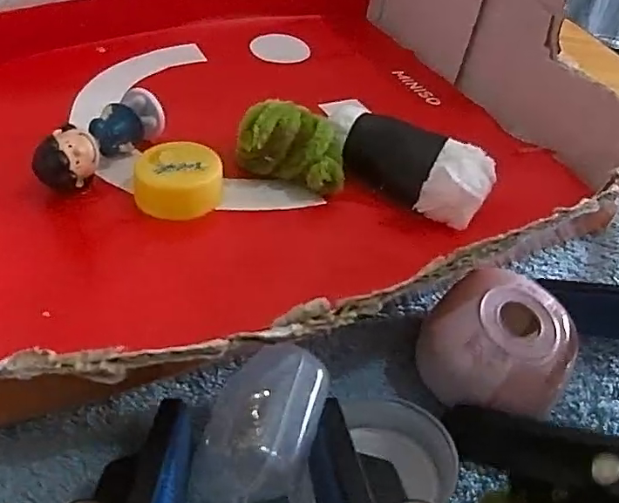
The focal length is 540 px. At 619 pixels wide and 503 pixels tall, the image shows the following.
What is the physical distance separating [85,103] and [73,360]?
0.160 metres

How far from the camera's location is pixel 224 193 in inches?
7.14

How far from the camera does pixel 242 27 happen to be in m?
0.283

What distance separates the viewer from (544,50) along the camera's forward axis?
227 mm

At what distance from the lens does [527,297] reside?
136 millimetres

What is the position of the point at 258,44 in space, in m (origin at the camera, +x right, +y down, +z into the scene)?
(-0.025, -0.111, 0.271)

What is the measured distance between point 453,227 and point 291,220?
59mm

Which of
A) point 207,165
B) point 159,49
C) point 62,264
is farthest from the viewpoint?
point 159,49

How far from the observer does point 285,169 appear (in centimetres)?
18.8

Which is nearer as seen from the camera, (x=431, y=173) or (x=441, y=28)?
(x=431, y=173)

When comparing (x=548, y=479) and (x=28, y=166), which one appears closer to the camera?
(x=548, y=479)

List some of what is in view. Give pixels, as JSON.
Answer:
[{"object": "clear capsule shell", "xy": [268, 429]}]

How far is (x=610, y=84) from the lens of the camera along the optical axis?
38.7cm

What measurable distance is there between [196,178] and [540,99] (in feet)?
0.562

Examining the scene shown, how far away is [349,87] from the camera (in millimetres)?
254

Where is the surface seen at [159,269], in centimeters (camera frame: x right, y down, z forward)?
(-4.4, 0.5, 15.4)

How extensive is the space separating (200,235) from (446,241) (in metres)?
0.085

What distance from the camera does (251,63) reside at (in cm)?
25.5
